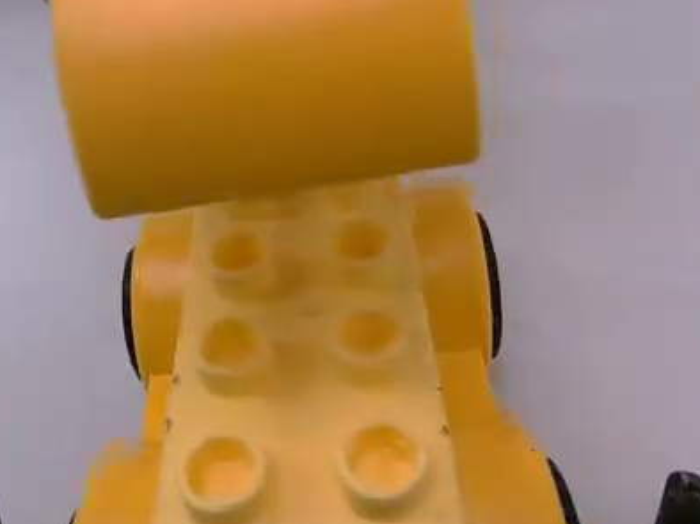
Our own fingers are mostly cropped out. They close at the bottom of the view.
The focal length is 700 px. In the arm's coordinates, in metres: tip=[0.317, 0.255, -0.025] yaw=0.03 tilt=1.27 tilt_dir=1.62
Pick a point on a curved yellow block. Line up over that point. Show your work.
Curved yellow block: pixel (262, 39)
Where the gripper would land: (330, 515)
Error right in the picture ≈ -0.001 m
Error up in the picture ≈ 0.005 m
Picture right, in the arm's axes = (cos(yaw), sin(yaw)) = (cos(0.03), sin(0.03)) = (1.000, 0.030)
Picture up, in the arm's axes = (-sin(yaw), cos(yaw)) = (-0.030, 1.000)
Move = error right × picture right + error up × picture up = -0.001 × (1.000, 0.030) + 0.005 × (-0.030, 1.000) = (-0.001, 0.005) m
Target = tip + move = (0.317, 0.255) + (-0.001, 0.005) = (0.316, 0.260) m
Length of the move = √((-0.001)² + 0.005²) = 0.005 m
Lined up already (within 0.02 m)? 0.005 < 0.02, so yes
